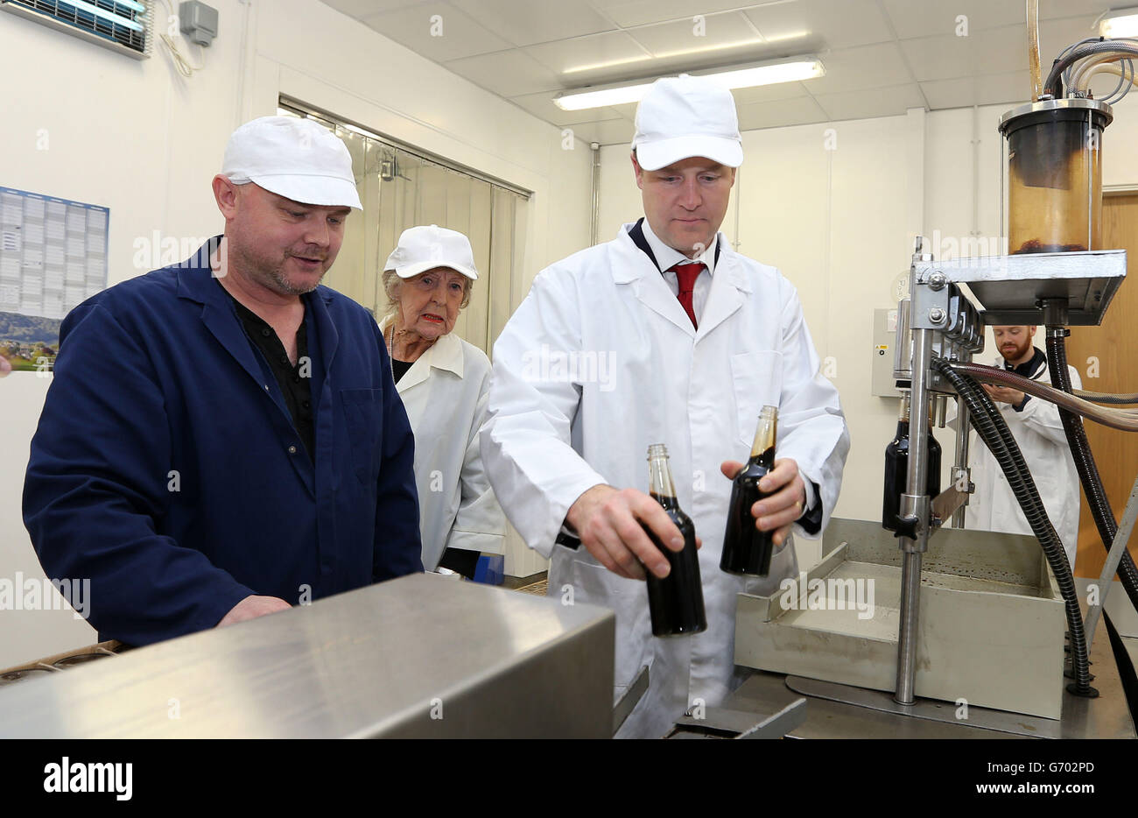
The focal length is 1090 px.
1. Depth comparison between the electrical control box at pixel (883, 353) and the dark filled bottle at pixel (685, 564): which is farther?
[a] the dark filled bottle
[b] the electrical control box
b
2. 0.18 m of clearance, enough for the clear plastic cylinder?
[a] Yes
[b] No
a
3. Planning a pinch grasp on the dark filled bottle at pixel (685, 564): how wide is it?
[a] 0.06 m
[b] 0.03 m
a
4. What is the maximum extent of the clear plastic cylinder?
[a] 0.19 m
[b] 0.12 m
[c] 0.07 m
a
